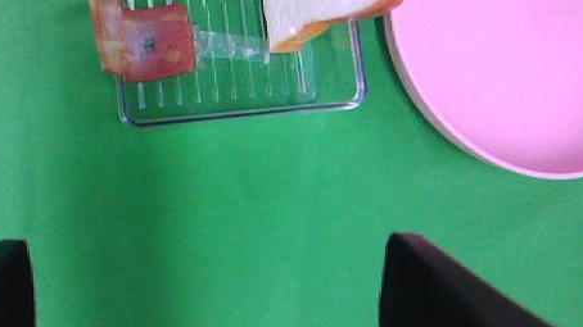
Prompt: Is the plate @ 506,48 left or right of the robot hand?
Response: right

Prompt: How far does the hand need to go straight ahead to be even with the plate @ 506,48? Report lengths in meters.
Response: about 0.30 meters

